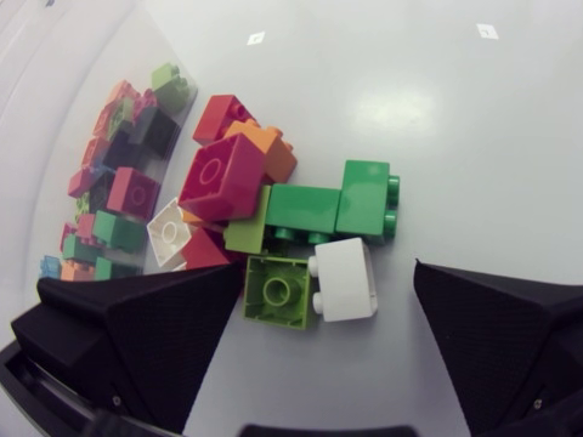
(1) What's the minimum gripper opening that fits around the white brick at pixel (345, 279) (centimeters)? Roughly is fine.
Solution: Somewhere near 2 cm.
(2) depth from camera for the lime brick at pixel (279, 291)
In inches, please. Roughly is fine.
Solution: 5 in, roughly.
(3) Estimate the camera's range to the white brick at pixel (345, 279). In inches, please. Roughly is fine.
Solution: 4 in or so.
